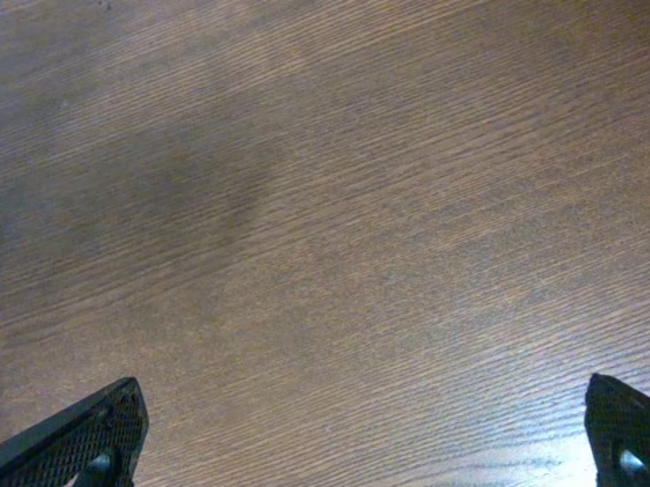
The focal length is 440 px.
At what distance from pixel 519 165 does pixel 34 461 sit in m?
0.262

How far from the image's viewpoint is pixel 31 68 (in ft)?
1.002

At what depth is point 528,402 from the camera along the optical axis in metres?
0.238

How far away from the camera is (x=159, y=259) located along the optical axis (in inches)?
10.81

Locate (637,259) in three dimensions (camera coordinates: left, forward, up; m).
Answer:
(-0.182, 0.243, -0.009)

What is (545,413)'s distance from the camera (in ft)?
0.774

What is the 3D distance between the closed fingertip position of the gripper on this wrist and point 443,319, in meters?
0.168

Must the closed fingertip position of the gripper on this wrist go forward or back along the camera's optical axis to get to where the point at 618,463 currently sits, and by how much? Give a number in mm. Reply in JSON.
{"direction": "back", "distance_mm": 20}

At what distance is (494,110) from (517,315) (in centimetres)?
12.7

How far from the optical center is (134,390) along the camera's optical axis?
0.316 feet

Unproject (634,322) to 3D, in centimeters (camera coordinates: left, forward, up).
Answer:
(-17.7, 23.8, -4.5)

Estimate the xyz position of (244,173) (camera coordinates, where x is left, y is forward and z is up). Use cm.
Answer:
(4.9, 27.7, 4.3)

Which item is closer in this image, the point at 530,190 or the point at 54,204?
the point at 530,190

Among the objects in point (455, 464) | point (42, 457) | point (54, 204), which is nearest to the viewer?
point (42, 457)

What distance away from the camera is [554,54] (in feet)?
0.876

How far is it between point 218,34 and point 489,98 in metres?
0.181

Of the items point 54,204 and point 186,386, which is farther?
point 54,204

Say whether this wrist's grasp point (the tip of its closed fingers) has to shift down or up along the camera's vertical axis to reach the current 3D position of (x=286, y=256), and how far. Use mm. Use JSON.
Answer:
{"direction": "up", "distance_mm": 27}

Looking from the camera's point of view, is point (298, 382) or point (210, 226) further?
point (210, 226)

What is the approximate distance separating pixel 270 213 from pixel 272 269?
3.5cm

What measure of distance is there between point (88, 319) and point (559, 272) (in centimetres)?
28.2

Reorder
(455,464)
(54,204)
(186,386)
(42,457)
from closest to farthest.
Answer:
1. (42,457)
2. (455,464)
3. (186,386)
4. (54,204)

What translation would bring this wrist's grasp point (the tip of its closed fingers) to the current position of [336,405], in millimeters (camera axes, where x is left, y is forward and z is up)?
(-1, 155, -57)

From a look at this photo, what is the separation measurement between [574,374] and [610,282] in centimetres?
5.7

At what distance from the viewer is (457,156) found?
0.866 feet

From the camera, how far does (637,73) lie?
25.9cm

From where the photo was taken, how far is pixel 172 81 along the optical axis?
0.960ft
